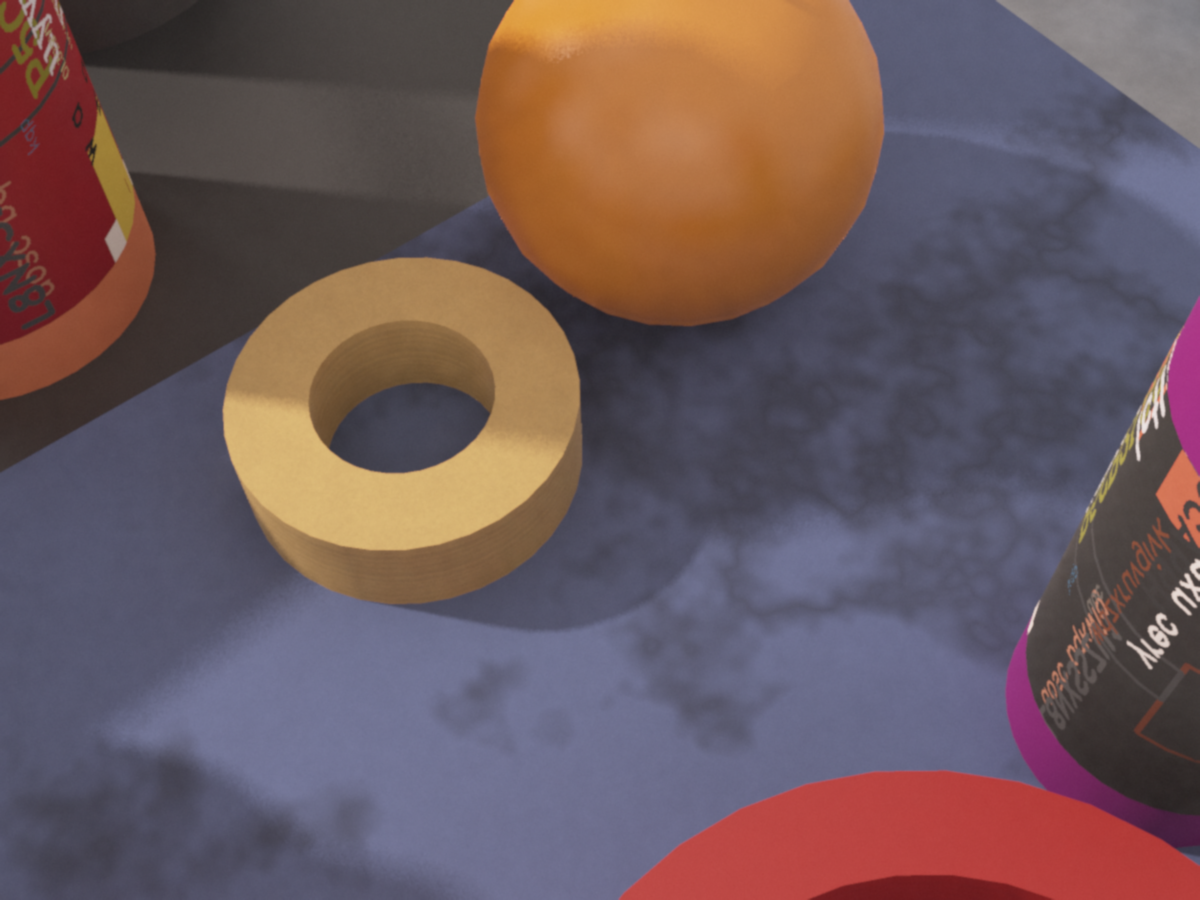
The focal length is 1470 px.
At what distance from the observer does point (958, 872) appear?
177mm

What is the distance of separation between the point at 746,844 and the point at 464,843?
64 mm

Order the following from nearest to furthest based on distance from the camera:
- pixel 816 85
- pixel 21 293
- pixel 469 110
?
pixel 816 85, pixel 21 293, pixel 469 110

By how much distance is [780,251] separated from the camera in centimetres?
24.5

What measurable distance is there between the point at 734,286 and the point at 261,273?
0.100 meters

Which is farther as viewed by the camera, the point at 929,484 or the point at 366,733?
the point at 929,484

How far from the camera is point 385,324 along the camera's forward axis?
0.853ft

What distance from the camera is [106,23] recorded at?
323 mm

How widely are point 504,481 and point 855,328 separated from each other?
81 mm

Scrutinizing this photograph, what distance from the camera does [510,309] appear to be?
0.261 meters

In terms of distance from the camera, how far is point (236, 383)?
0.253 m

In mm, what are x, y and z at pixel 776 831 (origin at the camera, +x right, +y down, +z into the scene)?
(22, 47, 180)

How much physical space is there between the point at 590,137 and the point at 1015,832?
0.402 ft

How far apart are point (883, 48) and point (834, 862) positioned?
20.4cm

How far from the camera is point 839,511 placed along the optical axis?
26.0cm

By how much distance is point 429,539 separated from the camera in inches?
9.29

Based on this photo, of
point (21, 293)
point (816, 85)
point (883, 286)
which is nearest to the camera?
point (816, 85)

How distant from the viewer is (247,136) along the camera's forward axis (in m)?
0.312

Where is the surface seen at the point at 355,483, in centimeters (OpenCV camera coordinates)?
(-4.0, 0.6, 24.2)

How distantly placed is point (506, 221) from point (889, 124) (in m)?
0.098

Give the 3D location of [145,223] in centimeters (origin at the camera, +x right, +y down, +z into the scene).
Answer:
(-9.0, -4.5, 29.0)

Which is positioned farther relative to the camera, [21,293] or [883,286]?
[883,286]
